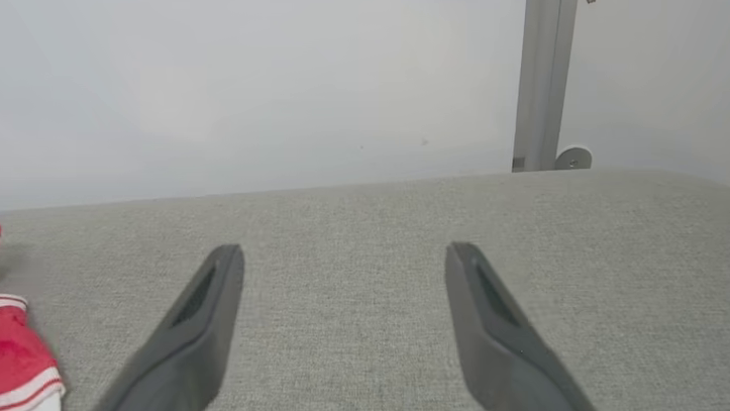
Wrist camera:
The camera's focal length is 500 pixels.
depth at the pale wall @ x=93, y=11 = 47.5 cm
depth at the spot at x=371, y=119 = 55.3 cm
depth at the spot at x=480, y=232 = 34.7 cm
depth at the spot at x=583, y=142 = 65.1 cm
